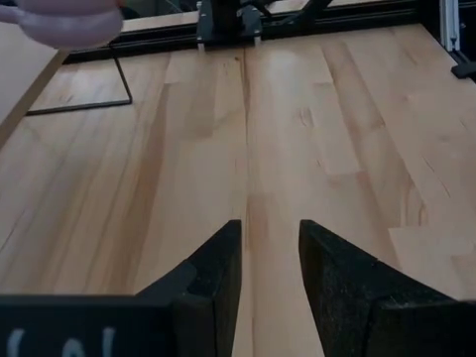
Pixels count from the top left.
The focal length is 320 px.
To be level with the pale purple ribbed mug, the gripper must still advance one hundred ninety-five millimetres.
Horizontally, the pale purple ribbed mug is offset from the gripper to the left.
